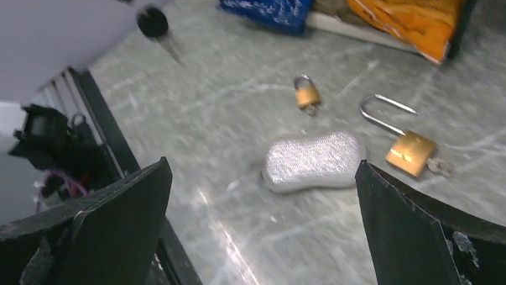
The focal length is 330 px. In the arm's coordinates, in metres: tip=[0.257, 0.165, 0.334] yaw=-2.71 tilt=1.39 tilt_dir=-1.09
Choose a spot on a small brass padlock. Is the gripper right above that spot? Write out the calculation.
Small brass padlock: at (308, 98)
Going straight down, the gripper lands at: (347, 262)
Gap right in the picture ≈ -0.037 m
Gap up in the picture ≈ 0.250 m
Picture right, in the arm's axes = (cos(yaw), sin(yaw)) = (cos(-2.71), sin(-2.71)) = (-0.908, -0.418)
Picture up, in the arm's axes = (-sin(yaw), cos(yaw)) = (0.418, -0.908)
Move = gap right * picture right + gap up * picture up = -0.037 * (-0.908, -0.418) + 0.250 * (0.418, -0.908) = (0.138, -0.212) m
Target = tip + move = (0.257, 0.165) + (0.138, -0.212) = (0.395, -0.047) m
Length of the move = sqrt(0.138^2 + (-0.212)^2) = 0.253 m
Lined up (within 0.02 m)? 0.253 >= 0.02, so no
